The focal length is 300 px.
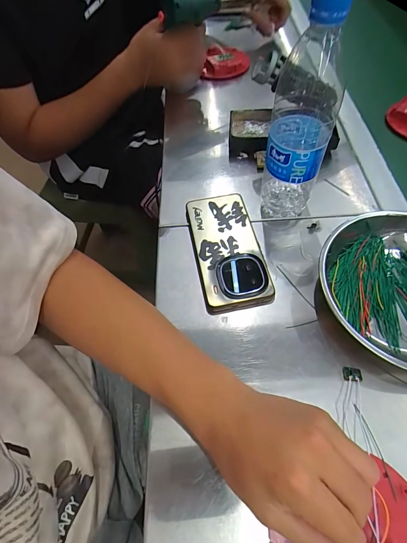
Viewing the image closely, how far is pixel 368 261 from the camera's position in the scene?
34.8 centimetres

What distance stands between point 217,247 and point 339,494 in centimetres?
25.9

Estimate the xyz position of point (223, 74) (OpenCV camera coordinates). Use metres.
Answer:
(0.041, -0.387, 0.599)

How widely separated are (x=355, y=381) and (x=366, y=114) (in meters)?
0.506

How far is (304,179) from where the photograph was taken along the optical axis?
34.4 cm

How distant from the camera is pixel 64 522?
306 mm

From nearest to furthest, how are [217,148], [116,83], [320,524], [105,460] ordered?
[320,524]
[105,460]
[116,83]
[217,148]

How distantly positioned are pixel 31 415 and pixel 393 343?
1.211ft

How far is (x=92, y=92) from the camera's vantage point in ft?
1.978

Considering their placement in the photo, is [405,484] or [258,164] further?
[258,164]

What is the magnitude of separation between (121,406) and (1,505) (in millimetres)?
200

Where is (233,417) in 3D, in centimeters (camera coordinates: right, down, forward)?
(2.4, 11.3, 23.2)

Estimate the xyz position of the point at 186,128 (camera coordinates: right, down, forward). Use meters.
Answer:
(-0.034, -0.298, 0.641)

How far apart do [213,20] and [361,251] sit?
66.6 cm

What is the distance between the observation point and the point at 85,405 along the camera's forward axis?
35.8 cm

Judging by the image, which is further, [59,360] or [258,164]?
[258,164]

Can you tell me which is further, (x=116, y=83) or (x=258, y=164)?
(x=116, y=83)

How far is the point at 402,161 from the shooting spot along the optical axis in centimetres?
62.9

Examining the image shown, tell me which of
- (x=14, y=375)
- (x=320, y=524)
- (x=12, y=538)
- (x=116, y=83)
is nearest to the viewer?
(x=320, y=524)

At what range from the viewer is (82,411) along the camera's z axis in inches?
13.98

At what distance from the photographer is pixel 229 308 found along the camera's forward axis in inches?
13.11

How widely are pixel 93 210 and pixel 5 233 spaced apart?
657 millimetres

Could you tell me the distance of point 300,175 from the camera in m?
0.339
